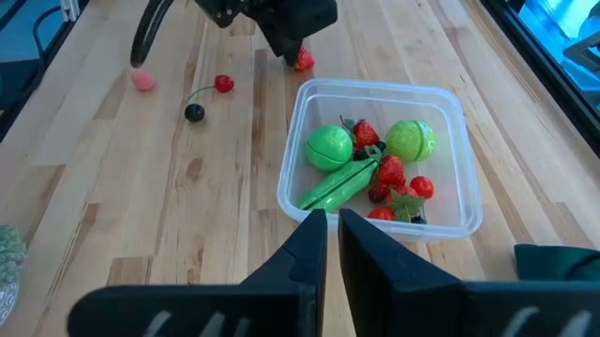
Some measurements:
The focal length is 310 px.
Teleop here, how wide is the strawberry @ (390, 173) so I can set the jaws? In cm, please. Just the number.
3
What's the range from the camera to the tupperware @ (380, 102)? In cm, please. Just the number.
40
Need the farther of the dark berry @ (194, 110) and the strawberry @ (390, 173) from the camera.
dark berry
